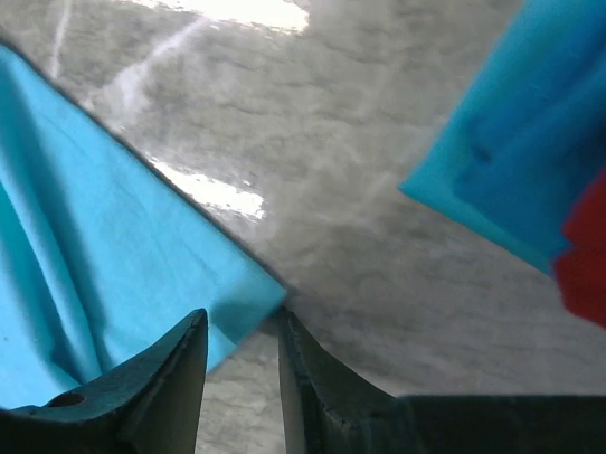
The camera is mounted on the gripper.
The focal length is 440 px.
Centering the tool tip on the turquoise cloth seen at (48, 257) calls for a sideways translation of 7.2 centimeters to the left.
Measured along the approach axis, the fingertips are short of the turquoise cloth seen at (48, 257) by 2.4 centimeters.
